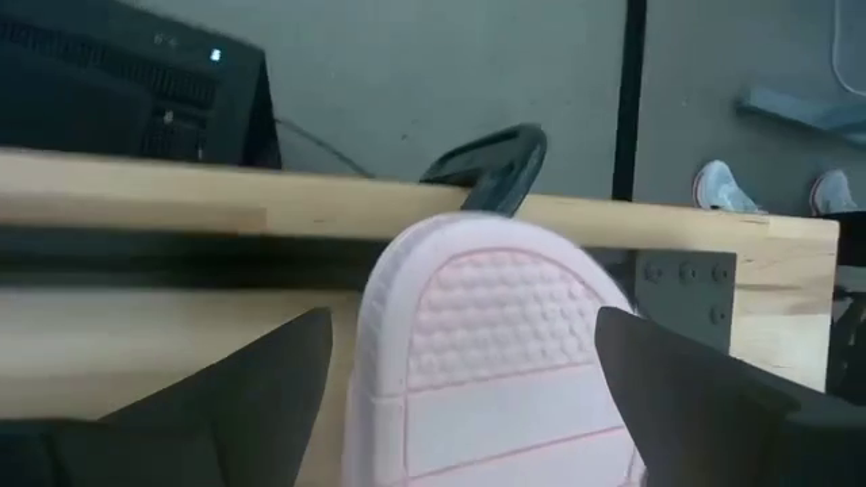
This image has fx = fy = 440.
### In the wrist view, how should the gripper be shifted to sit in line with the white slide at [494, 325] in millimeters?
Right 7 mm / down 4 mm

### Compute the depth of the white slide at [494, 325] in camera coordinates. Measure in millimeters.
114 mm

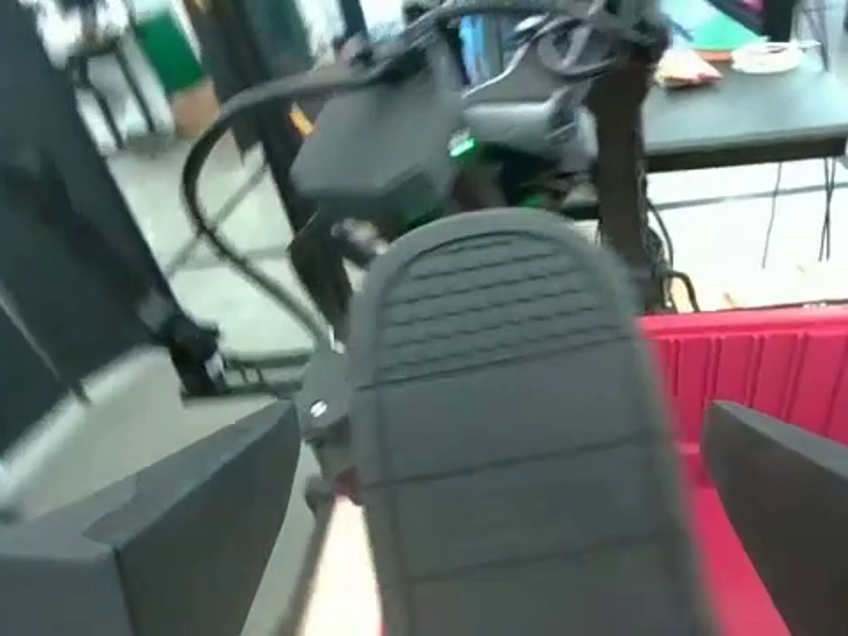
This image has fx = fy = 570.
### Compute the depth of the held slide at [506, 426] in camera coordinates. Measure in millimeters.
91 mm

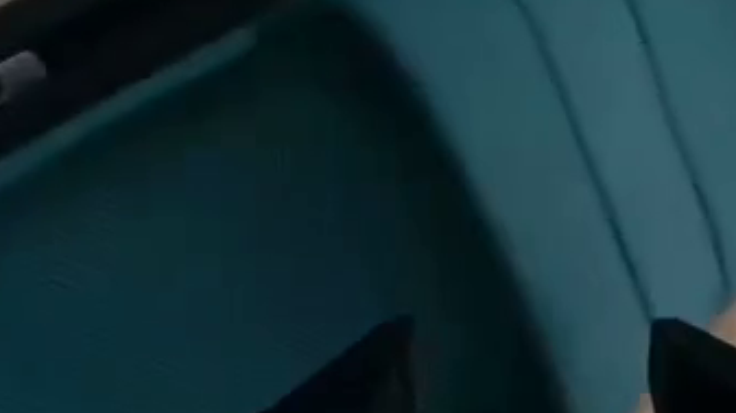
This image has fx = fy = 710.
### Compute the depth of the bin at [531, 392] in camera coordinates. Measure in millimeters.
122 mm

